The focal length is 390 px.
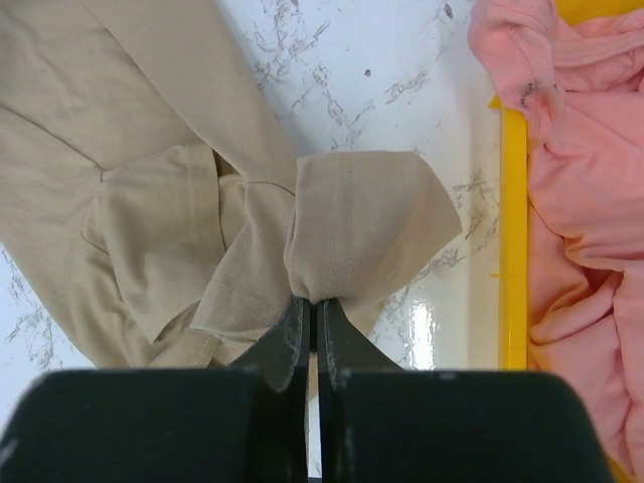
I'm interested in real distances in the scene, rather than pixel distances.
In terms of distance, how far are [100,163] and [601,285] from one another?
39.3cm

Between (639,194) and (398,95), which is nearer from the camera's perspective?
(639,194)

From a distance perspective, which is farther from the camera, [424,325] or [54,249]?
[54,249]

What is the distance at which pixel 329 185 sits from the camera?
0.134 metres

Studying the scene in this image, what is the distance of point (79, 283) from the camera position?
314 mm

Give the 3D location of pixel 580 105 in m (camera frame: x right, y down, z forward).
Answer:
(0.175, -0.092, 0.262)

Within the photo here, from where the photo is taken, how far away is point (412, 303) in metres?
0.290

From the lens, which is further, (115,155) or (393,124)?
(115,155)

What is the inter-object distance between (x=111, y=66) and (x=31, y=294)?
21.2cm

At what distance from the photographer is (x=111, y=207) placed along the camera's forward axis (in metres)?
0.280

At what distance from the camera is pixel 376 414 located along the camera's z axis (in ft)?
0.105

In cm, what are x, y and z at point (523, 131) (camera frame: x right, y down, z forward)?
(12.1, -6.6, 23.3)

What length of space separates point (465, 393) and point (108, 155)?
374 millimetres

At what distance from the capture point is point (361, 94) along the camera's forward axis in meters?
0.313

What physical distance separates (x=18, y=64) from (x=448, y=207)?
1.375 ft

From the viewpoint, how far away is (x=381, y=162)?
5.42 inches

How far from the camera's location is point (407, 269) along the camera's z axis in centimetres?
15.1

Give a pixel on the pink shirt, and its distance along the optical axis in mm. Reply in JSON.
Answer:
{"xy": [584, 201], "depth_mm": 258}
